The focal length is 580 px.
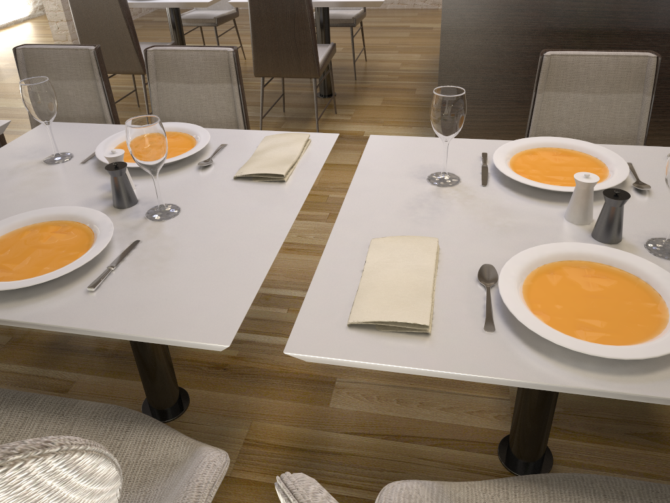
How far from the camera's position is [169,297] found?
1092 mm

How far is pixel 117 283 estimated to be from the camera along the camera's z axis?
114 cm

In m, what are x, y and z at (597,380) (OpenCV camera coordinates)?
(0.39, 0.23, 0.87)

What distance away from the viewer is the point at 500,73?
9.72ft

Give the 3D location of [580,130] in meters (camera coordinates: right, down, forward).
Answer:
(0.82, -0.32, 1.95)

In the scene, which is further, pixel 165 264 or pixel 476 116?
pixel 476 116

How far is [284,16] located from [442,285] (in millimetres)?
2572

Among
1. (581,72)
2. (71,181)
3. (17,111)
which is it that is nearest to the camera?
(71,181)

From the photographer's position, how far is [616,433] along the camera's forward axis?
1695 mm

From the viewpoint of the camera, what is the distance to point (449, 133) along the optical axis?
1361 millimetres

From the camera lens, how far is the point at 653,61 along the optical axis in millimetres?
1819

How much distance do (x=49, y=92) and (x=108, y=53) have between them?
2.29m

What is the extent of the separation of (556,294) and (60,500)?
0.83 metres

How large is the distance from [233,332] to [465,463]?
3.15 ft

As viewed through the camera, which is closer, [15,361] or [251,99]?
[15,361]

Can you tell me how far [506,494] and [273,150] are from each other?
1.04 meters

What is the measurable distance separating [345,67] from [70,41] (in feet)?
10.2

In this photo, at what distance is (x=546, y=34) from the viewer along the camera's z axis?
2.82 metres

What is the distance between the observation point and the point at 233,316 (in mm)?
1035

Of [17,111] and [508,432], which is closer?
[508,432]

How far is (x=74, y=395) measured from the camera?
191cm

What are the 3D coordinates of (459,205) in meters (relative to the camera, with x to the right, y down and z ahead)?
(0.29, -0.05, 1.35)

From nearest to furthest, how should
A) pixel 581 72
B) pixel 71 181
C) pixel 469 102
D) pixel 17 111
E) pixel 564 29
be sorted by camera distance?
pixel 71 181
pixel 581 72
pixel 564 29
pixel 469 102
pixel 17 111
